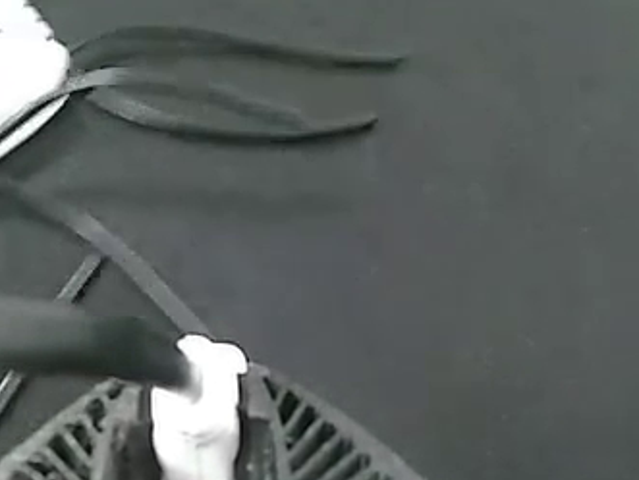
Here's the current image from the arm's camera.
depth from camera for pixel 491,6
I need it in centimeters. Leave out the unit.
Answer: 35.5
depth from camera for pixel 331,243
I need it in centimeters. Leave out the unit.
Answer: 28.2
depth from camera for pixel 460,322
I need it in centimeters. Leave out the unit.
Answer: 27.1
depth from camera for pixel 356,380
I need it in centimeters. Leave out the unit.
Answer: 25.6
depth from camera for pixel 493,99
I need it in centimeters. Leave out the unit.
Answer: 32.7
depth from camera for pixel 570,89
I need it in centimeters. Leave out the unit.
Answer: 33.4
